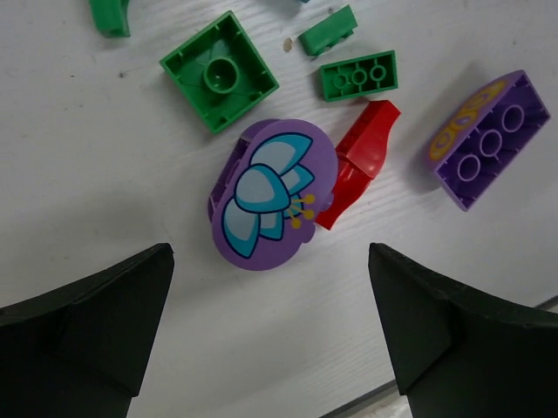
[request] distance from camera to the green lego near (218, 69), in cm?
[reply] Roughly 13.0 cm from the viewpoint.
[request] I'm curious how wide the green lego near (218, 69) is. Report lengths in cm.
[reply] That'd be about 3.2 cm.
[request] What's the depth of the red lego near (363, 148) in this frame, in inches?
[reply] Roughly 6.1 in.
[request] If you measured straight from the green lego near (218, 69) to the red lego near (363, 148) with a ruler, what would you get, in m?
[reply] Around 0.071 m.
